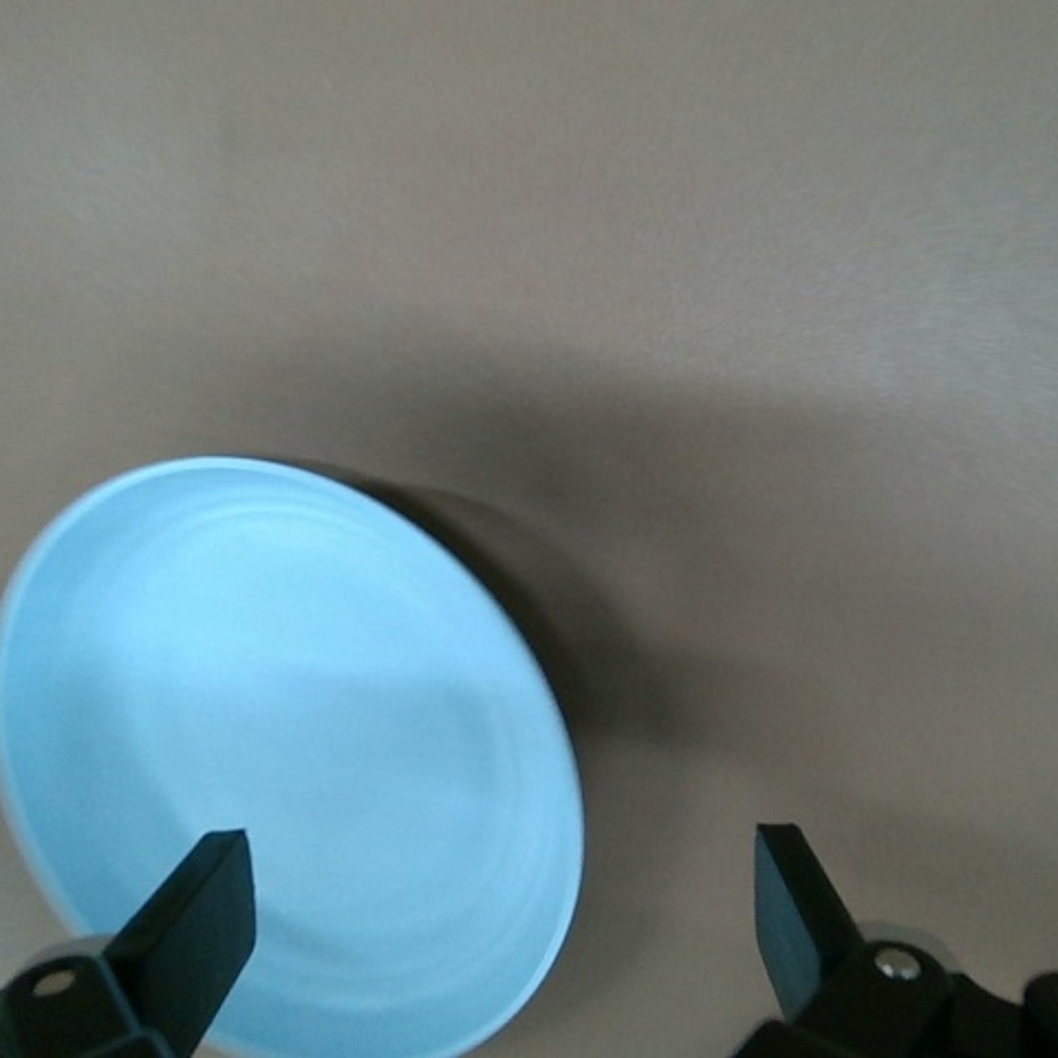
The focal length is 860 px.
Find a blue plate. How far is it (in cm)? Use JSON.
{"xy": [234, 644], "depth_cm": 27.2}
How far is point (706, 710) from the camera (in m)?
0.242
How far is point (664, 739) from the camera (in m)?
0.246
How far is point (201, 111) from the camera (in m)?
0.250
